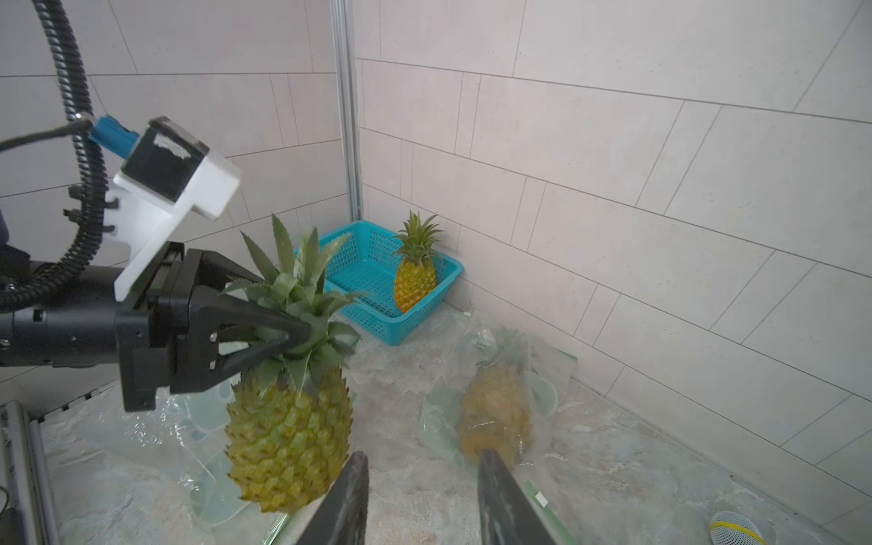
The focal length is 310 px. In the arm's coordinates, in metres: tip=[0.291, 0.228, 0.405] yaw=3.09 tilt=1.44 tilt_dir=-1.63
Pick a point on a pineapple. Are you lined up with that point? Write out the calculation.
Pineapple: pixel (288, 438)
Spot straight below the gripper: below the image
Gap right in the image ≈ -0.106 m
Gap up in the image ≈ 0.094 m
Image right, in the arm's axes = (cos(yaw), sin(yaw)) = (cos(3.09), sin(3.09)) = (-0.999, 0.052)
Image up, in the arm's axes = (-sin(yaw), cos(yaw)) = (-0.052, -0.999)
Move = gap right * image right + gap up * image up = -0.106 * (-0.999, 0.052) + 0.094 * (-0.052, -0.999) = (0.101, -0.099) m
Target = tip + move = (0.291, 0.228) + (0.101, -0.099) = (0.392, 0.129) m
Distance to move = sqrt(0.101^2 + (-0.099)^2) = 0.141 m
Lined up (within 0.02 m)? 0.141 >= 0.02, so no
